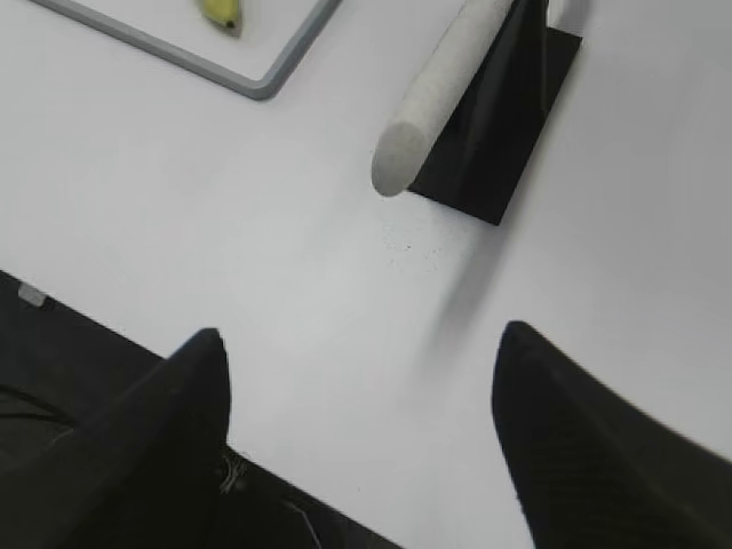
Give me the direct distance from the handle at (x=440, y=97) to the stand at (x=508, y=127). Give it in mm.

165 millimeters

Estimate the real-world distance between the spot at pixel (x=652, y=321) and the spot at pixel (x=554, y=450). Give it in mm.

263 millimeters

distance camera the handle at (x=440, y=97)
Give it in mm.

211 millimeters

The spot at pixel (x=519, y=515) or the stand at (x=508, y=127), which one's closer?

The spot at pixel (x=519, y=515)

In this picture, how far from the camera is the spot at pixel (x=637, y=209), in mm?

343 millimeters

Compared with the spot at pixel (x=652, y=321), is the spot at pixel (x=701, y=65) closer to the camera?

No

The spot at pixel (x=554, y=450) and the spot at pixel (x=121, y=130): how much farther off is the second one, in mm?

294 millimeters

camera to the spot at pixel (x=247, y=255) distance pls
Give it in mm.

347 millimeters

